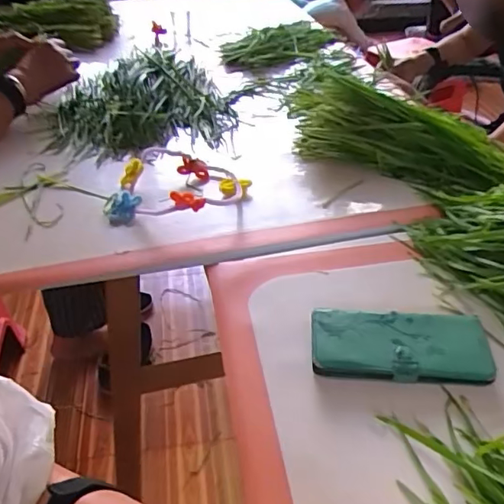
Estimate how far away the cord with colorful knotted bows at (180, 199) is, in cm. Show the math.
Endpoints: (103, 210), (251, 181)
True span ≈ 20.1 cm
Span in pixels = √((251 - 103)² + (210 - 181)²) = 151 px
Focal length ≈ 530 px
Depth = focal length · true span / span in pixels = 530 · 20.1 / 151 = 70.5 cm
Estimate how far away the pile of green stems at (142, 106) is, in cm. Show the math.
Endpoints: (44, 148), (239, 120)
True span ≈ 32.9 cm
Span in pixels = √((239 - 44)² + (148 - 120)²) = 197 px
Depth = focal length · true span / span in pixels = 530 · 32.9 / 197 = 88.5 cm
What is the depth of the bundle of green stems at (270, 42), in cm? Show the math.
Endpoints: (220, 56), (335, 35)
True span ≈ 25.5 cm
Span in pixels = √((335 - 220)² + (56 - 35)²) = 117 px
Depth = focal length · true span / span in pixels = 530 · 25.5 / 117 = 115.5 cm
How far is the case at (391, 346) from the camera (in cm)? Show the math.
Endpoints: (312, 343), (491, 350)
True span ≈ 16.9 cm
Span in pixels = √((491 - 312)² + (350 - 343)²) = 179 px
Depth = focal length · true span / span in pixels = 530 · 16.9 / 179 = 50.0 cm
